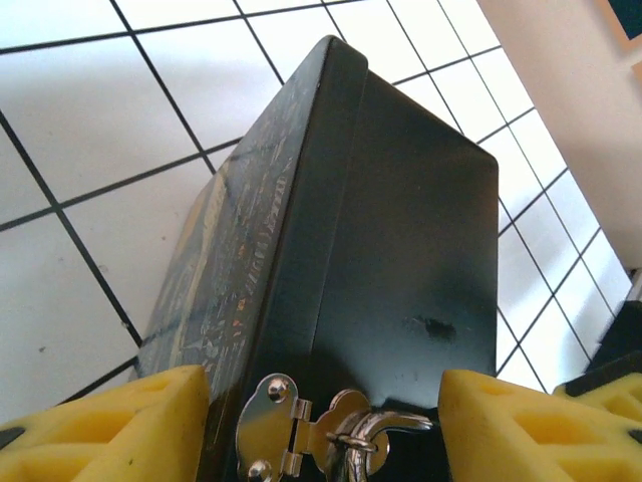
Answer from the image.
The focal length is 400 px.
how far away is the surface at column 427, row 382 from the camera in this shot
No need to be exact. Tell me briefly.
About 11 cm from the camera.
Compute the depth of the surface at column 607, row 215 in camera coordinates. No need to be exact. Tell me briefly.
The depth is 61 cm.
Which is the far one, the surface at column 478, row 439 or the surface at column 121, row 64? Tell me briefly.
The surface at column 121, row 64 is the more distant one.
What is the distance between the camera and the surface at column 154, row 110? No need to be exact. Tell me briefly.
Estimated at 28 cm.
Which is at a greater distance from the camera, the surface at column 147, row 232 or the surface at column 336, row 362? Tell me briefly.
Probably the surface at column 147, row 232.
